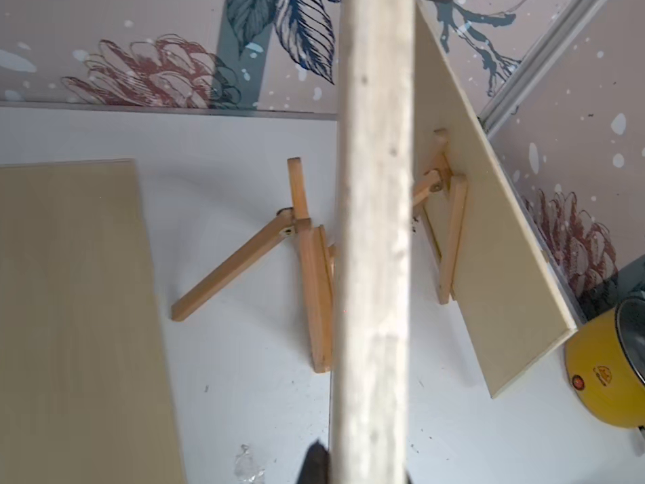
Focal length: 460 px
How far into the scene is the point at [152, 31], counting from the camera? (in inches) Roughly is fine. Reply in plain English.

It's roughly 26 inches from the lens.

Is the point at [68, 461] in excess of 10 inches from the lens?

Yep.

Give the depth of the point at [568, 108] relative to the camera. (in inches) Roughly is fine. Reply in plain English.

Depth: 35 inches.

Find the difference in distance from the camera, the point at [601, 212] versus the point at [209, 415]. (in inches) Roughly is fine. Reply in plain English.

Just about 11 inches.

